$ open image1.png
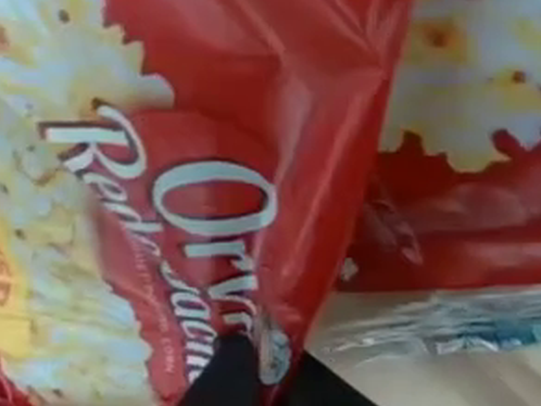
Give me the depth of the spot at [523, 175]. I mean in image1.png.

Roughly 8.8 cm

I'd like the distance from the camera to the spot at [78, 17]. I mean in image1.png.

Roughly 10.0 cm

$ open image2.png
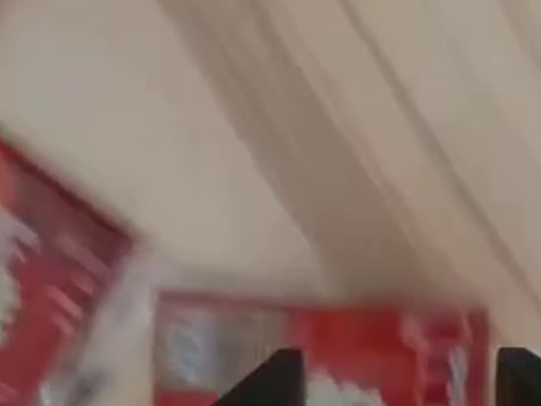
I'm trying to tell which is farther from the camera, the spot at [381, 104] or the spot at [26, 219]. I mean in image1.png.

The spot at [26, 219]

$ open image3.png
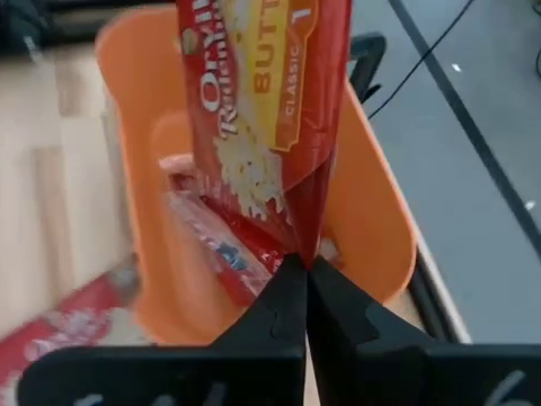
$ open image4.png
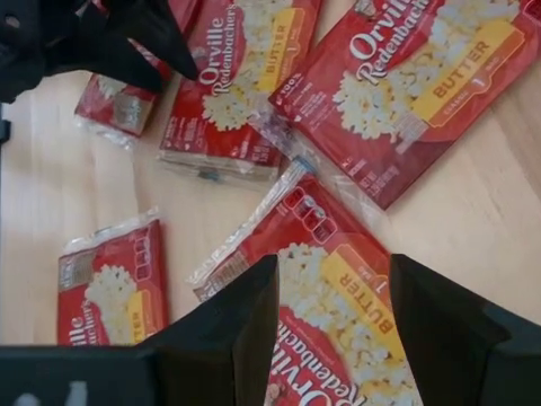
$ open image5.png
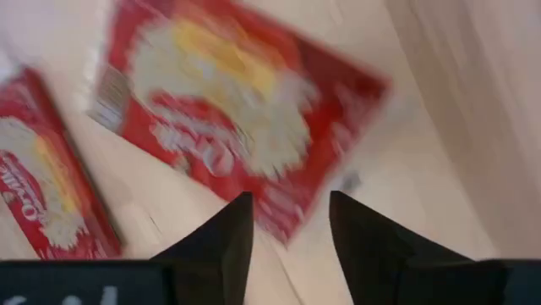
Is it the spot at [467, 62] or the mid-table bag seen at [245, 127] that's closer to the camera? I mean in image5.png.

The spot at [467, 62]

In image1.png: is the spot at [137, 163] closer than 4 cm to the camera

Nope

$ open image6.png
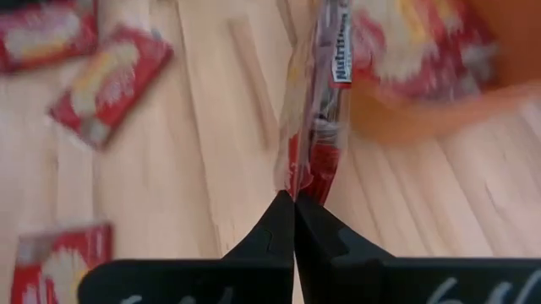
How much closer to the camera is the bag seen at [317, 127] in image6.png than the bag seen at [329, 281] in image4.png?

7.9 cm

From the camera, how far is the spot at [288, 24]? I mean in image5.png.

Roughly 14.0 cm

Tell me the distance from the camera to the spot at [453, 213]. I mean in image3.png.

Roughly 140.8 cm

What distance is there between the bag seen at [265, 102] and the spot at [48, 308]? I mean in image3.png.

Roughly 29.6 cm

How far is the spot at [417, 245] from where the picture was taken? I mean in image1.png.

Roughly 9.9 cm

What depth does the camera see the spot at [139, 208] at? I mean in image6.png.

Roughly 30.7 cm

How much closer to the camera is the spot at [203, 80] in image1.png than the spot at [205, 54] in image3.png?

3.4 cm

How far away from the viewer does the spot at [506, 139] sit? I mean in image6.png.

Roughly 28.2 cm

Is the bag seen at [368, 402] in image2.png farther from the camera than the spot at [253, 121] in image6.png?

Nope

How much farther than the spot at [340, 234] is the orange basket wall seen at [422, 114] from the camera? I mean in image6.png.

Roughly 12.0 cm

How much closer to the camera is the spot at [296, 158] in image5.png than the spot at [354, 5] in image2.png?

7.6 cm

